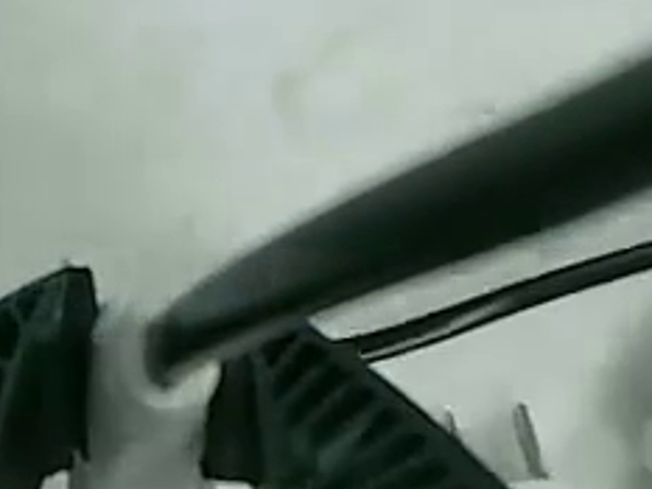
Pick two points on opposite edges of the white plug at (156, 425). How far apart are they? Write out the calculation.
Actual size ≈ 1.2 cm
Edges: (86, 420), (206, 430)
Size in the image = sqrt((206 - 86)^2 + (430 - 420)^2) = 120 px
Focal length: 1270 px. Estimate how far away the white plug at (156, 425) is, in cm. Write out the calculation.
Depth = focal length * actual size / size in the image = 1270 * 1.2 / 120 = 12.7 cm
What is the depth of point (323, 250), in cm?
8.2
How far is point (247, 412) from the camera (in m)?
0.116
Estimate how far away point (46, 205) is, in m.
0.255
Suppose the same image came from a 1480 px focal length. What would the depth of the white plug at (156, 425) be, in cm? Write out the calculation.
Depth = focal length * actual size / size in the image = 1480 * 1.2 / 120 = 14.8 cm
